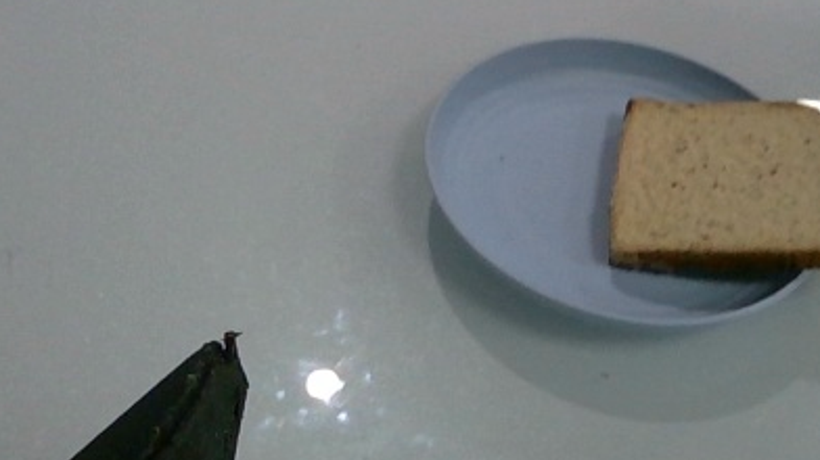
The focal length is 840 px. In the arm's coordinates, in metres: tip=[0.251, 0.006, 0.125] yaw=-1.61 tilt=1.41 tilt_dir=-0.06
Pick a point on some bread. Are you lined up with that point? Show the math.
Bread: pixel (726, 187)
Where the gripper would land, going straight down: below the picture
Offset right in the picture ~ 0.129 m
Offset up in the picture ~ 0.223 m
Picture right, in the arm's axes = (cos(yaw), sin(yaw)) = (cos(-1.61), sin(-1.61)) = (-0.039, -0.999)
Picture up, in the arm's axes = (-sin(yaw), cos(yaw)) = (0.999, -0.039)
Move = offset right * picture right + offset up * picture up = 0.129 * (-0.039, -0.999) + 0.223 * (0.999, -0.039) = (0.218, -0.138) m
Target = tip + move = (0.251, 0.006) + (0.218, -0.138) = (0.469, -0.132) m
Length of the move = sqrt(0.218**2 + (-0.138)**2) = 0.258 m
Lined up (within 0.02 m)? 0.258 >= 0.02, so no
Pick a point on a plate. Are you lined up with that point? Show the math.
Plate: pixel (528, 128)
Where the gripper would land, going straight down: below the picture
Offset right in the picture ~ 0.045 m
Offset up in the picture ~ 0.292 m
Picture right, in the arm's axes = (cos(yaw), sin(yaw)) = (cos(-1.61), sin(-1.61)) = (-0.039, -0.999)
Picture up, in the arm's axes = (-sin(yaw), cos(yaw)) = (0.999, -0.039)
Move = offset right * picture right + offset up * picture up = 0.045 * (-0.039, -0.999) + 0.292 * (0.999, -0.039) = (0.290, -0.056) m
Target = tip + move = (0.251, 0.006) + (0.290, -0.056) = (0.541, -0.050) m
Length of the move = sqrt(0.290**2 + (-0.056)**2) = 0.295 m
Lined up (within 0.02 m)? 0.295 >= 0.02, so no
